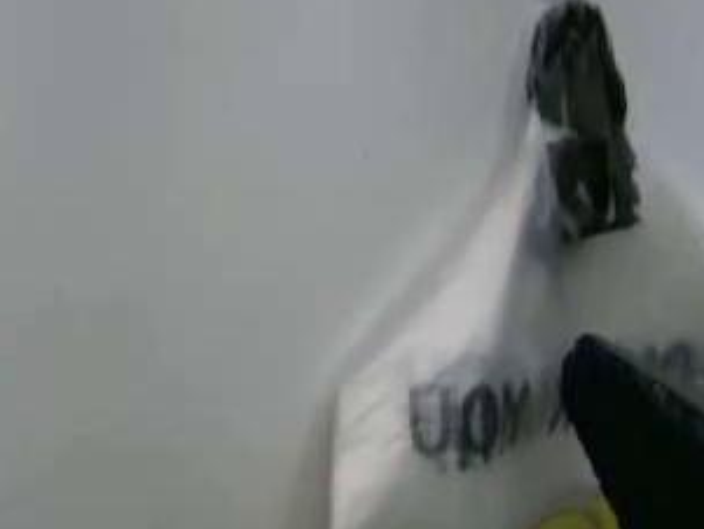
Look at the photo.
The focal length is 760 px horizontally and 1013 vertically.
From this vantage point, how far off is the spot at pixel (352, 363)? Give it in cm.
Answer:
47 cm
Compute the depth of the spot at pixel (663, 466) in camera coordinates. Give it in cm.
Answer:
11 cm
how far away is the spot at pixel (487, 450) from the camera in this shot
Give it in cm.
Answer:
46 cm
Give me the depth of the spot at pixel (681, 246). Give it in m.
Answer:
0.54 m
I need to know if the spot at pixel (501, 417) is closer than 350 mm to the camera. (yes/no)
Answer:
No
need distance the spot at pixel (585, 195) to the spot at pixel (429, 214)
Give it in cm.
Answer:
9 cm
